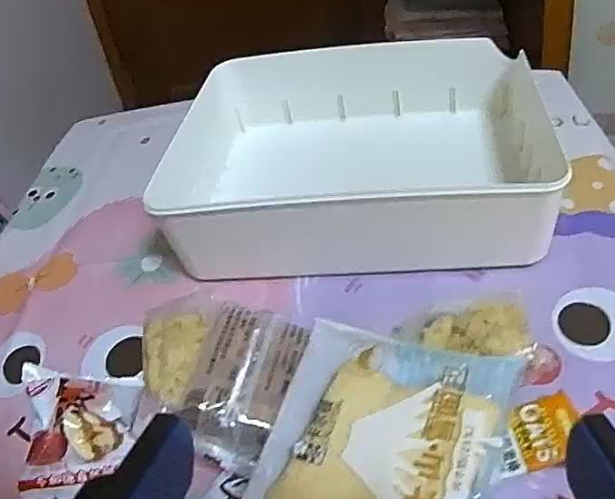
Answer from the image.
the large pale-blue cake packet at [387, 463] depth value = 0.27 m
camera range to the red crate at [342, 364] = not visible
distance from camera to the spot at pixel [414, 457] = 0.27 m
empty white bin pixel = [369, 169]
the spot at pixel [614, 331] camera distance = 0.35 m
